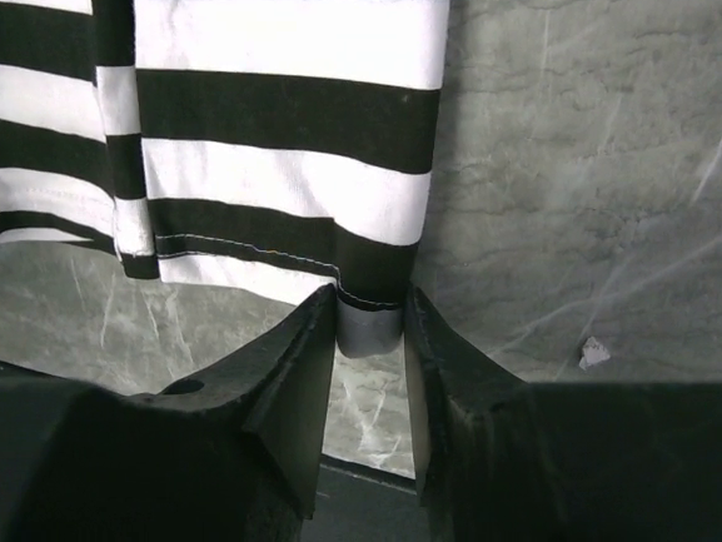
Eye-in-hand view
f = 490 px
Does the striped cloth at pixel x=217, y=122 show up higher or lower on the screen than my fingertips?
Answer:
higher
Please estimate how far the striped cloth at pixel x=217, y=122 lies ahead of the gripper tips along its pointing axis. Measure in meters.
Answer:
approximately 0.032 meters
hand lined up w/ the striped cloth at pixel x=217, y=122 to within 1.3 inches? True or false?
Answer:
false
